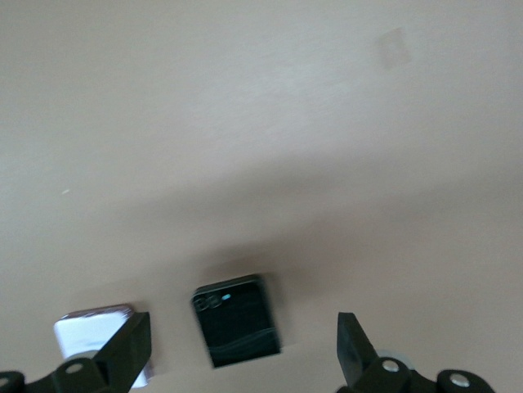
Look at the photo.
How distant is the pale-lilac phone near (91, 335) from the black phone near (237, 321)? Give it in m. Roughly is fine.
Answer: 0.14
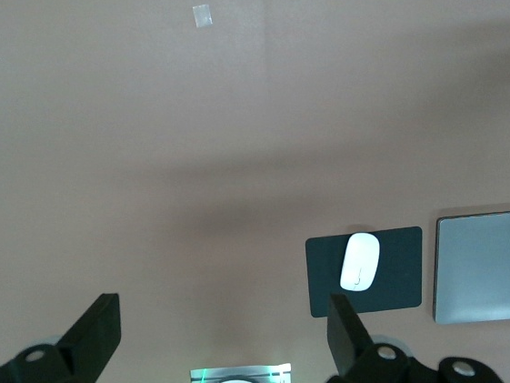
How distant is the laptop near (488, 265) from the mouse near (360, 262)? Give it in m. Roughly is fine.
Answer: 0.24
